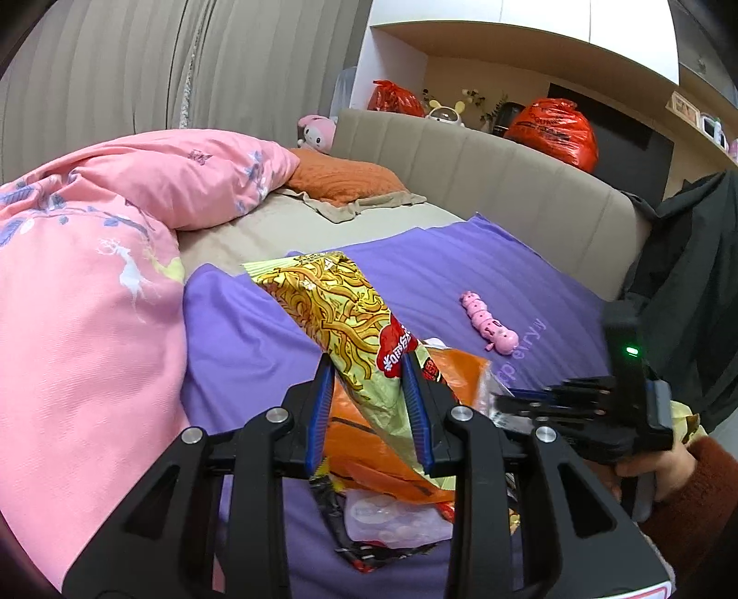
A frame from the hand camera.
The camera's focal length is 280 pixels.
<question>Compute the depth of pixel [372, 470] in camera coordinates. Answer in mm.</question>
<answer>169 millimeters</answer>
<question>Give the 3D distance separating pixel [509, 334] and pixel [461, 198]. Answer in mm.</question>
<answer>727 millimeters</answer>
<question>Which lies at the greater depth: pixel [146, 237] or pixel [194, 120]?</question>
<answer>pixel [194, 120]</answer>
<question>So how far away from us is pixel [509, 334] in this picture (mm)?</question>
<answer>368 millimeters</answer>
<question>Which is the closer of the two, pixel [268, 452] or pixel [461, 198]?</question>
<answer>pixel [268, 452]</answer>
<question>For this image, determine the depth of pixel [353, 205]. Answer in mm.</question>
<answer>757 millimeters</answer>
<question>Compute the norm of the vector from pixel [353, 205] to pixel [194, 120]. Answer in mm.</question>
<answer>1412 millimeters</answer>
